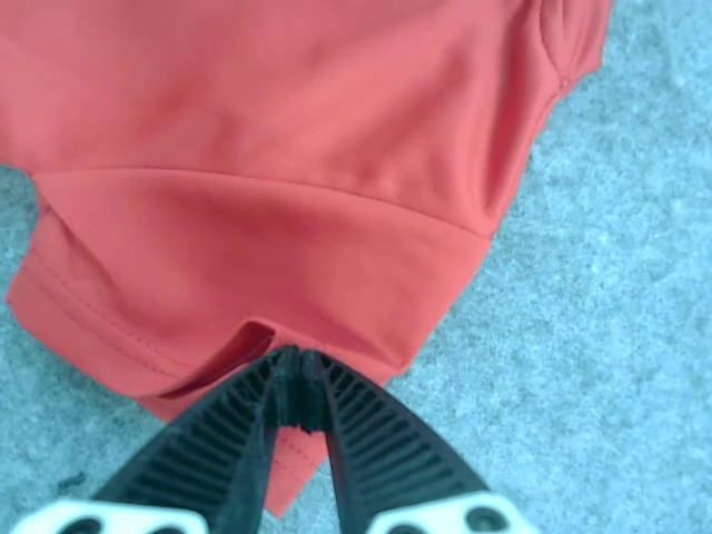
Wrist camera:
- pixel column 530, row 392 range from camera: 6.5 in
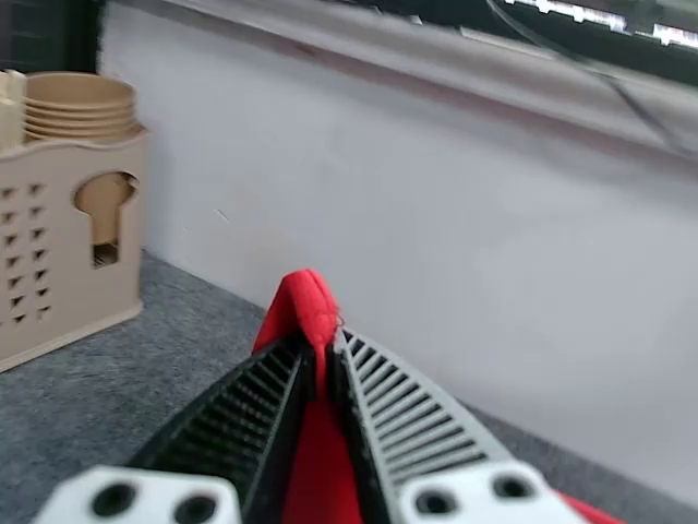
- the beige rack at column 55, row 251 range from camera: 15.1 in
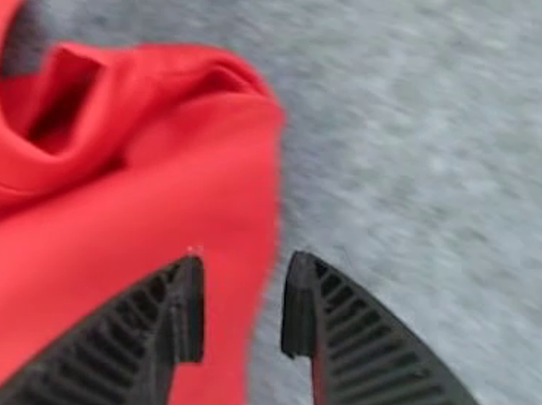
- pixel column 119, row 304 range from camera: 4.4 in
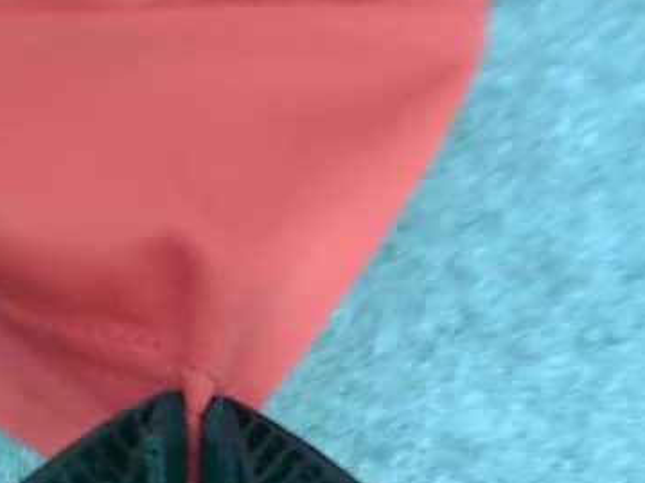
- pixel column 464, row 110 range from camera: 7.4 in
